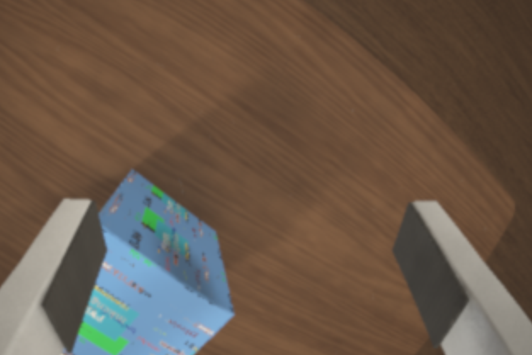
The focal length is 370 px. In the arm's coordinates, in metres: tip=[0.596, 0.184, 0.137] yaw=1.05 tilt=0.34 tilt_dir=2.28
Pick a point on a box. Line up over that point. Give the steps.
Box: at (152, 289)
Going straight down, the gripper lands at: (217, 154)
Offset right in the picture ≈ -0.035 m
Offset up in the picture ≈ -0.037 m
Picture right, in the arm's axes = (cos(yaw), sin(yaw)) = (cos(1.05), sin(1.05)) = (0.498, 0.867)
Picture up, in the arm's axes = (-sin(yaw), cos(yaw)) = (-0.867, 0.498)
Move = offset right · picture right + offset up · picture up = -0.035 · (0.498, 0.867) + (-0.037) · (-0.867, 0.498) = (0.015, -0.049) m
Target = tip + move = (0.596, 0.184) + (0.015, -0.049) = (0.611, 0.135) m
Length of the move = √(0.015² + (-0.049)²) = 0.051 m
Lined up to begin with (within 0.02 m)? 0.051 ≥ 0.02, so no
